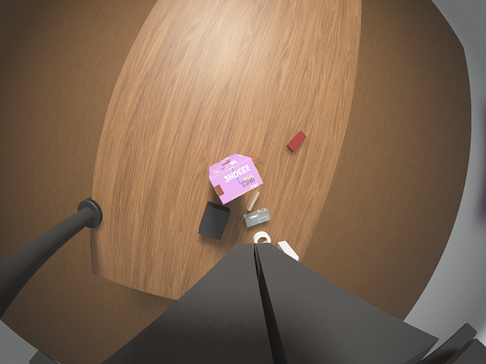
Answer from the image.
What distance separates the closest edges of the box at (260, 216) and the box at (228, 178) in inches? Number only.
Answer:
4.6
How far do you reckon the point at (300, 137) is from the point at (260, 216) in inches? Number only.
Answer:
9.6
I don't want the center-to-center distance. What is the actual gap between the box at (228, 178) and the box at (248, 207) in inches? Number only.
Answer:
2.6
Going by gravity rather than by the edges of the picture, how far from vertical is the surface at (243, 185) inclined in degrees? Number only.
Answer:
90
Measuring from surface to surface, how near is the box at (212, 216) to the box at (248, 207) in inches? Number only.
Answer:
1.9
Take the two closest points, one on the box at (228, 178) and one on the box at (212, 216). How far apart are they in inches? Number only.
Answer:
2.2
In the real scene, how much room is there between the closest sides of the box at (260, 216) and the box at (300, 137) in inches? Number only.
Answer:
6.9
